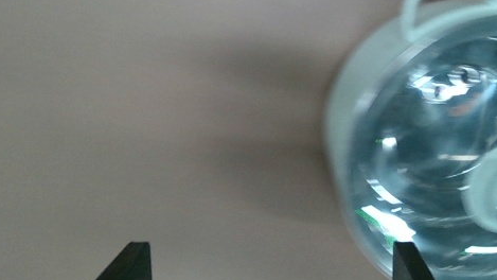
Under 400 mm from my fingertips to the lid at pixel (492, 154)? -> yes
